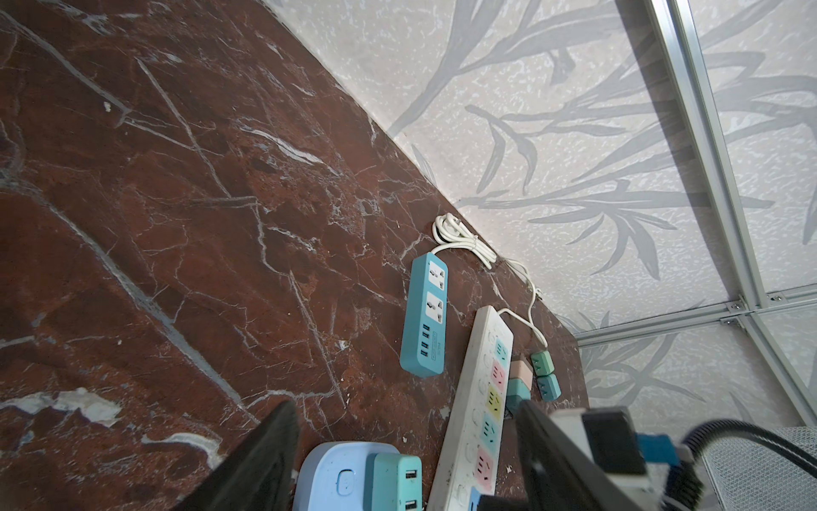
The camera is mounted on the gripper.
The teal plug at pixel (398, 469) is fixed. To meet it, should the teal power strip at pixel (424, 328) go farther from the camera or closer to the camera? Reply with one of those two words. Closer.
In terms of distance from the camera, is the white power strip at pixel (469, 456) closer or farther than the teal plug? Farther.
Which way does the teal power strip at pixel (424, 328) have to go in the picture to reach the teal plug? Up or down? Down.
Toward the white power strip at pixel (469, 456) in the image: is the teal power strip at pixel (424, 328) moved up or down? Down.
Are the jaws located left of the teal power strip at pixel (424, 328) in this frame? Yep.
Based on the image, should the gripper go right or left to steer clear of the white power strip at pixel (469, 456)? Left.
